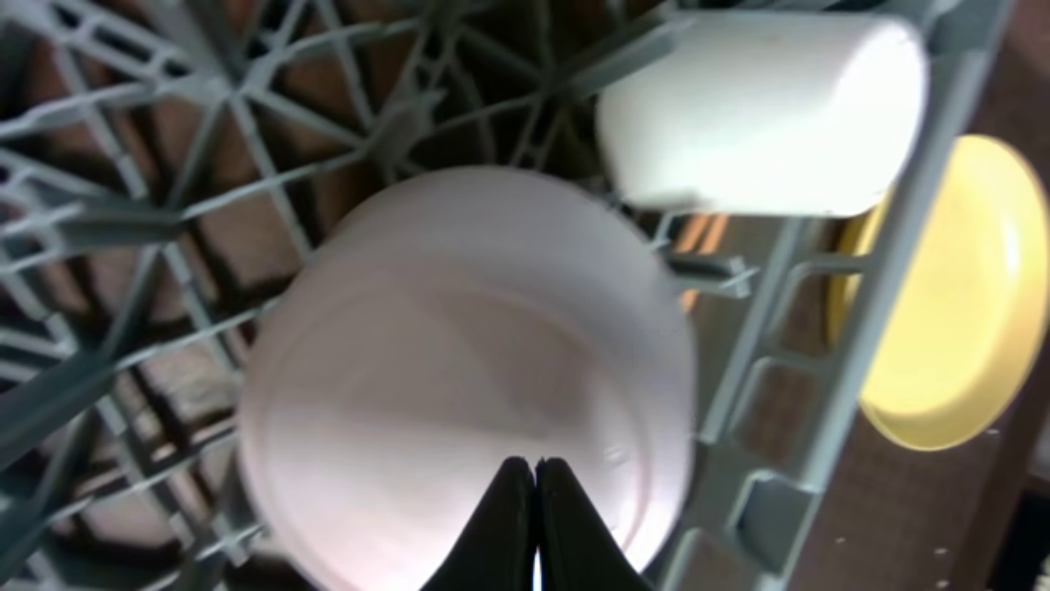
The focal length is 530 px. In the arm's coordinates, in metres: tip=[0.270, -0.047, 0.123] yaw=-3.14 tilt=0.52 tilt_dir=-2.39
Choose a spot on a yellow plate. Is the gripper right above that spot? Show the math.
Yellow plate: pixel (968, 319)
Spot straight below the gripper: (400, 344)
Error right in the picture ≈ 0.367 m
Error up in the picture ≈ -0.008 m, after correcting for the viewing angle (in raw pixels, the point is above the landing spot)
Picture right, in the arm's axes = (cos(yaw), sin(yaw)) = (cos(-3.14), sin(-3.14)) = (-1.000, -0.002)
Picture up, in the arm's axes = (-sin(yaw), cos(yaw)) = (0.002, -1.000)
Move = error right × picture right + error up × picture up = 0.367 × (-1.000, -0.002) + (-0.008) × (0.002, -1.000) = (-0.367, 0.007) m
New position = tip + move = (0.270, -0.047) + (-0.367, 0.007) = (-0.097, -0.040) m
Distance to move = √((-0.367)² + 0.007²) = 0.367 m
Lined up (within 0.02 m)? 0.367 ≥ 0.02, so no
